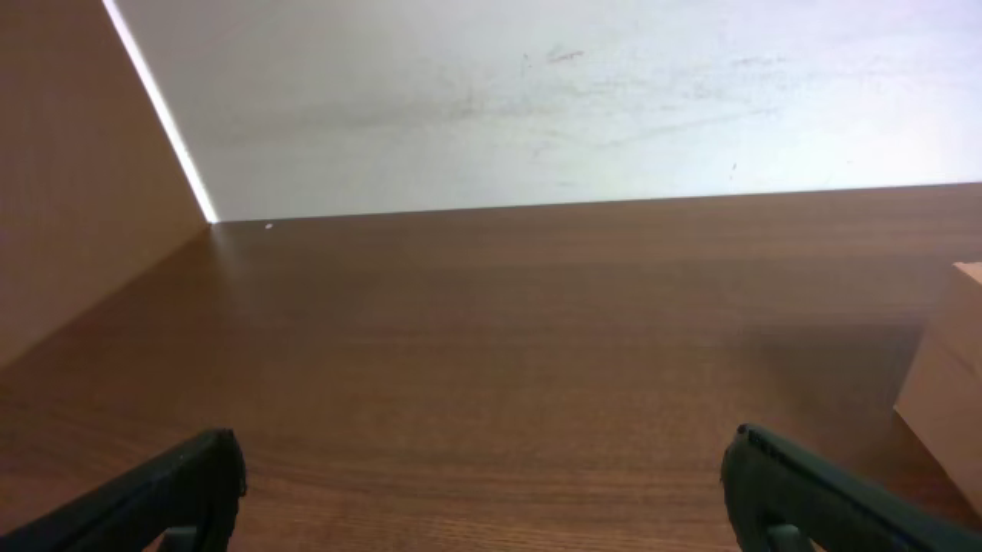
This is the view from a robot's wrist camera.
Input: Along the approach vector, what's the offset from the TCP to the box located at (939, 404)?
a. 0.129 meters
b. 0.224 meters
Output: a.
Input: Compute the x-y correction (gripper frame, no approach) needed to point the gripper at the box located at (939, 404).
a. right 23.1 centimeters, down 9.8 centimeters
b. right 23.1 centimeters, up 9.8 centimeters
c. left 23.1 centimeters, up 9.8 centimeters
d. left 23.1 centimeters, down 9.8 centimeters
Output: a.
